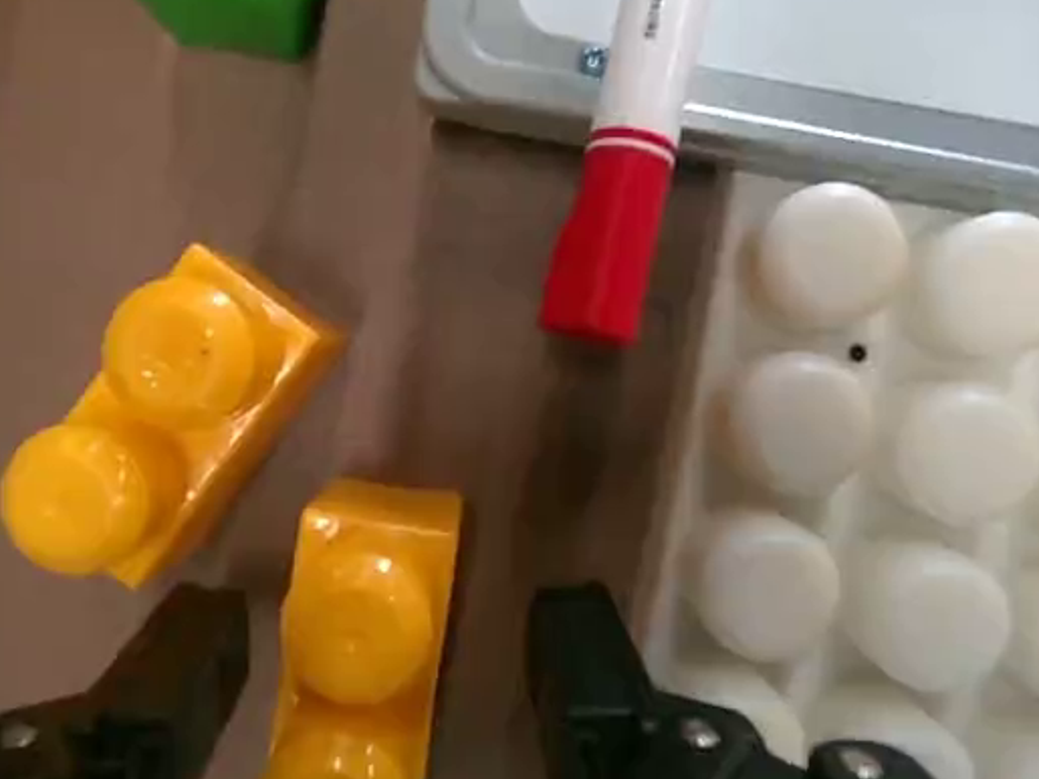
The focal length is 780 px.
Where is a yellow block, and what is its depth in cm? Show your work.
Location: (364, 646)
Edge pixels: (280, 654), (438, 673)
Size in pixels = √((438 − 280)² + (673 − 654)²) = 159 px
Physical size ≈ 2.9 cm
Distance = focal length × physical size / size in pixels = 780 × 2.9 / 159 = 14.2 cm
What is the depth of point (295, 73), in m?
0.184
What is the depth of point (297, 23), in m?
0.173
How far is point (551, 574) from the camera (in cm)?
18.3
